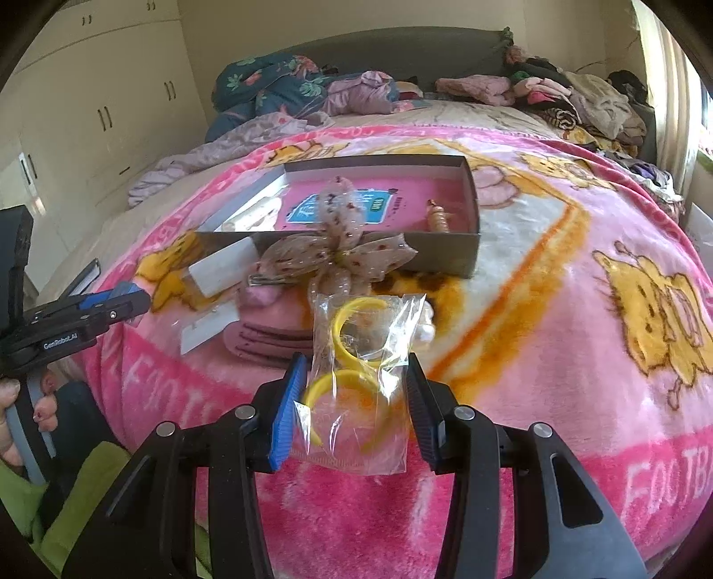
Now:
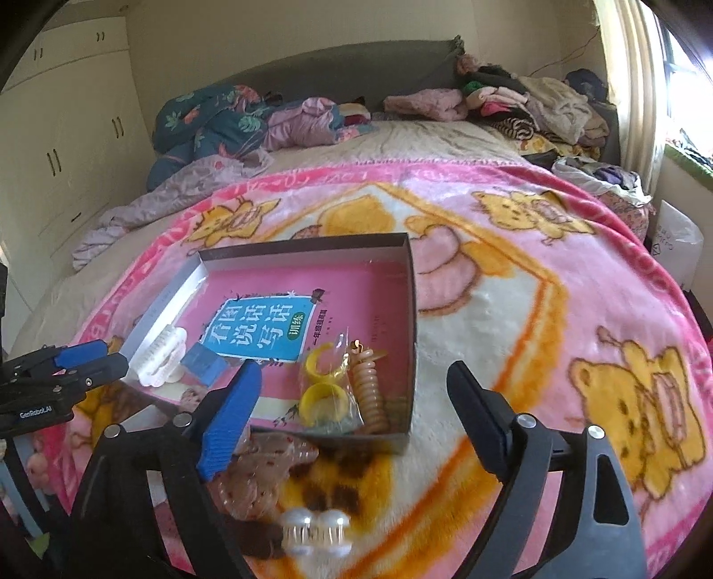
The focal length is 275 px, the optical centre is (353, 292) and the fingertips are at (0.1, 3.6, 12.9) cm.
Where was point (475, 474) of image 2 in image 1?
[529, 294]
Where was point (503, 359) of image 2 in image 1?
[540, 234]
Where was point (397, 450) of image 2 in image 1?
[466, 273]
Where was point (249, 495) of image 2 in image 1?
[342, 289]
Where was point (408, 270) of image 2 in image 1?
[465, 179]
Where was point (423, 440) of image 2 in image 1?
[485, 269]
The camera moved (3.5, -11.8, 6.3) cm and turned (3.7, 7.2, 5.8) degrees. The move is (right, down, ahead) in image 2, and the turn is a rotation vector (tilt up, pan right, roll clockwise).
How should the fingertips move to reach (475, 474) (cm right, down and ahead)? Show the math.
Match in image 1: (529, 294)
Lens distortion: too large to triangulate
Estimated depth ~ 13.8 cm
Right of the camera ~ 8.1 cm
Down from the camera ~ 12.0 cm
Offset = (right, down, depth) - fingertips = (8.1, 12.0, 13.8) - (0.1, 3.6, 12.9) = (8.0, 8.4, 0.9) cm
Between the fingers? no
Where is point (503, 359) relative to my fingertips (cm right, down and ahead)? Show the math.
Match in image 1: (540, 234)
Lens distortion: too large to triangulate
Estimated depth ~ 19.8 cm
Right of the camera ~ 12.4 cm
Down from the camera ~ 5.6 cm
Offset = (right, down, depth) - fingertips = (12.4, 5.6, 19.8) - (0.1, 3.6, 12.9) = (12.3, 2.0, 6.9) cm
Between the fingers? no
